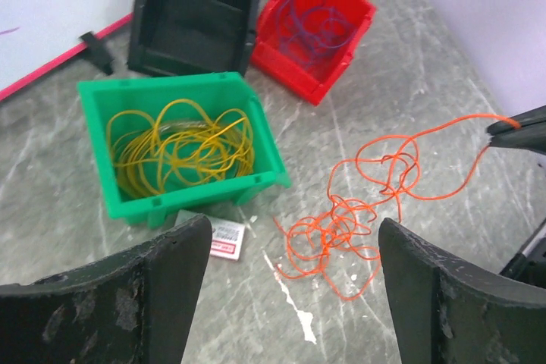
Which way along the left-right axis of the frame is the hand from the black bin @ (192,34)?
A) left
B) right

B) right

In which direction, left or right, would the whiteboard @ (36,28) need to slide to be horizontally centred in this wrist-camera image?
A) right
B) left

A) right

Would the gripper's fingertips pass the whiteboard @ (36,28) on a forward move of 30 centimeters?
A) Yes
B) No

A) Yes

